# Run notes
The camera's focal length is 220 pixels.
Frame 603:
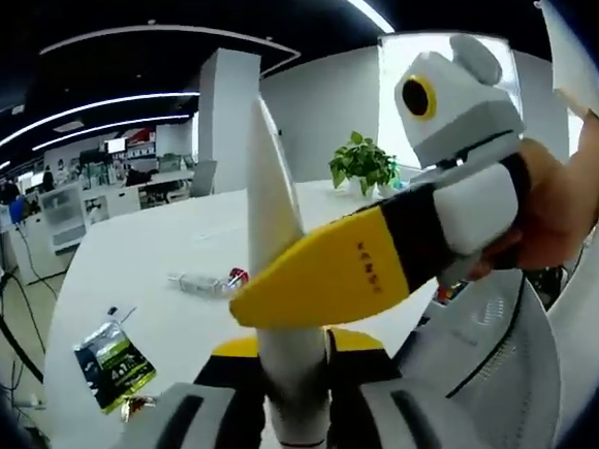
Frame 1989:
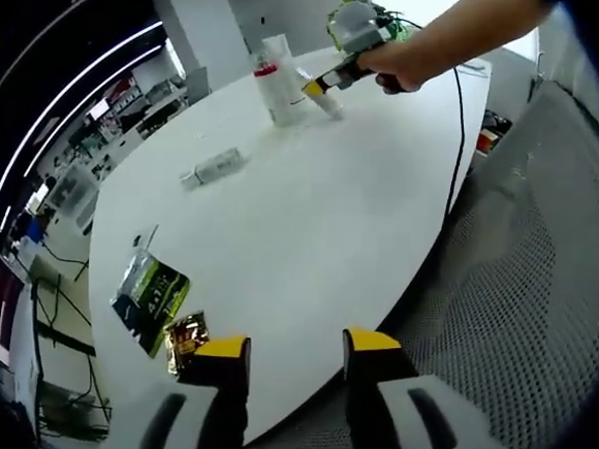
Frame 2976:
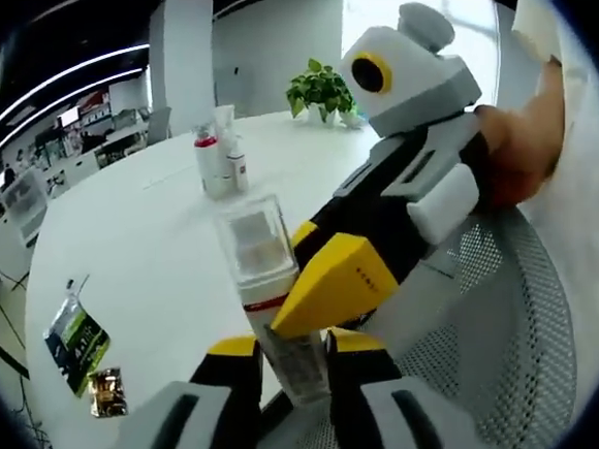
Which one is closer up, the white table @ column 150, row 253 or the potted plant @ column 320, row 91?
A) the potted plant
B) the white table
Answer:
B
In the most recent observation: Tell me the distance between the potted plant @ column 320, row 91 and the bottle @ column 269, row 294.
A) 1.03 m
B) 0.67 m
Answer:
A
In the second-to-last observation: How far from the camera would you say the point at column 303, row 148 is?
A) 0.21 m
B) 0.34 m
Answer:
B
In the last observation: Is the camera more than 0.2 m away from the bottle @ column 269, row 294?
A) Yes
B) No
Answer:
B
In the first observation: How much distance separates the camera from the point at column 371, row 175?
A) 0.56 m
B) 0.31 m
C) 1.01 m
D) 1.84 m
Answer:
C
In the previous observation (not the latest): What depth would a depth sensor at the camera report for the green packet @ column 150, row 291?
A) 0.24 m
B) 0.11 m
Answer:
A
